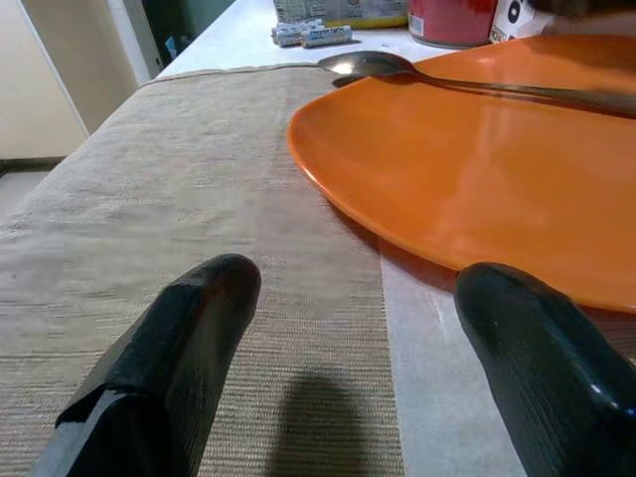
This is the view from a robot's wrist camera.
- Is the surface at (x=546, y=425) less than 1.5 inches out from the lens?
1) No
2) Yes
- 1
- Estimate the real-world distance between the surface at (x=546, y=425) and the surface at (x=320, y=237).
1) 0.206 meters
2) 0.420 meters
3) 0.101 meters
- 3
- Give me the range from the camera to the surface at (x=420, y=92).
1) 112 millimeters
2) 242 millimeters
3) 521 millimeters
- 2
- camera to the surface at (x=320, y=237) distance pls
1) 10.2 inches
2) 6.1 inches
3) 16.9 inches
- 2
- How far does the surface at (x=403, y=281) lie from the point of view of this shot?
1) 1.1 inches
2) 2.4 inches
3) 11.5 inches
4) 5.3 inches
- 4
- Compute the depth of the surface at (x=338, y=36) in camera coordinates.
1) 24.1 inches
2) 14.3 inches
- 2
